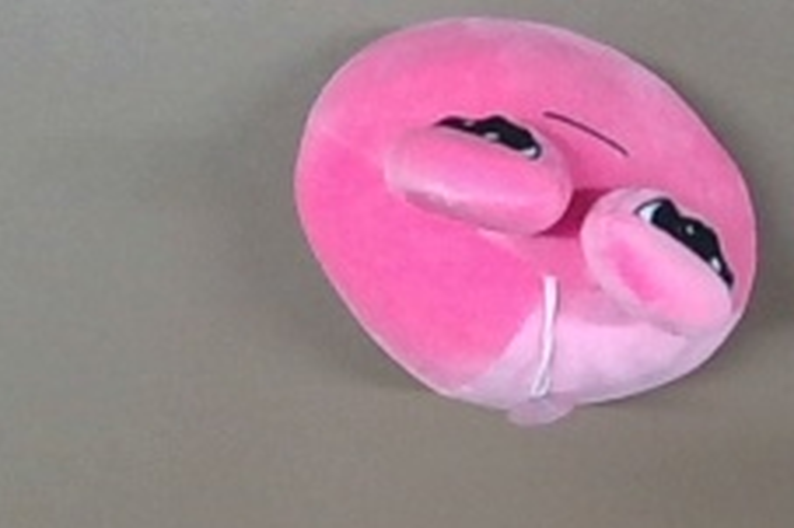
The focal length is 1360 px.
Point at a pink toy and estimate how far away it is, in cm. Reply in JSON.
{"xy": [519, 211], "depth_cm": 43.6}
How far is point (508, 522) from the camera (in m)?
0.63
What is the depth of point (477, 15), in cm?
58.0
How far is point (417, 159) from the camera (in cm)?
44.3
